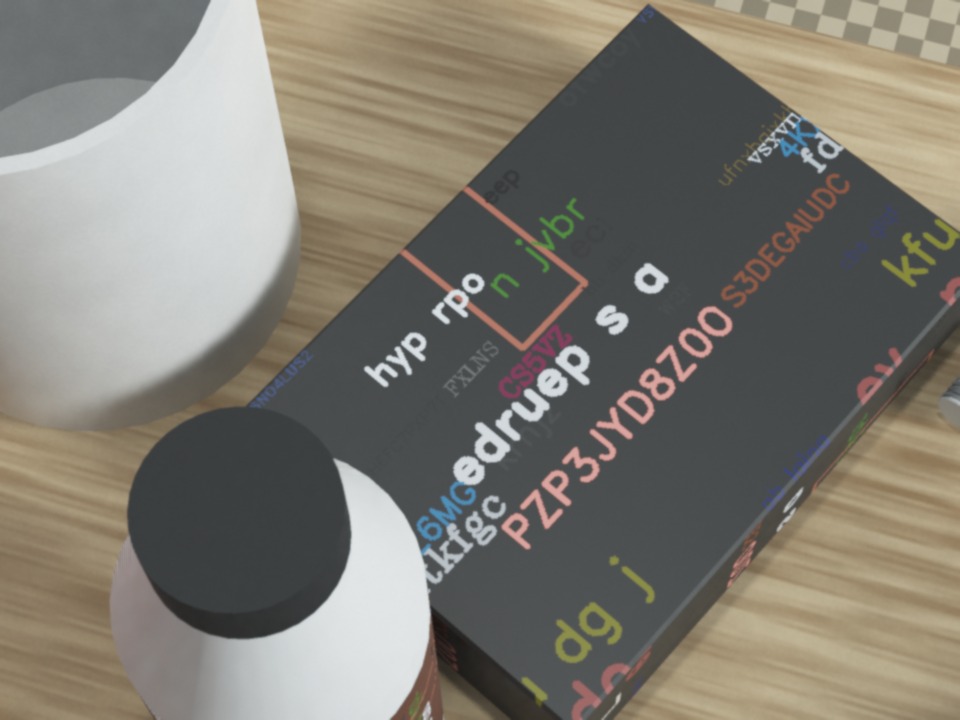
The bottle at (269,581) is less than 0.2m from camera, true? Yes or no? no
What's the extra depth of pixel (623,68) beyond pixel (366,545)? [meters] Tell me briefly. By about 0.125m.
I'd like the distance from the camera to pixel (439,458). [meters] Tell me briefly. I'd estimate 0.408m.
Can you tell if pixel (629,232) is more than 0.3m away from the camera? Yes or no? yes
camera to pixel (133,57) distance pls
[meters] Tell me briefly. Around 0.464m.
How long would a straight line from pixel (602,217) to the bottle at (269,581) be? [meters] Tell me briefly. Just about 0.158m.
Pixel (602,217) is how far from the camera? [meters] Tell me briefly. 0.427m, roughly.
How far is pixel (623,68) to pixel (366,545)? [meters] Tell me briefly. Looks like 0.159m.
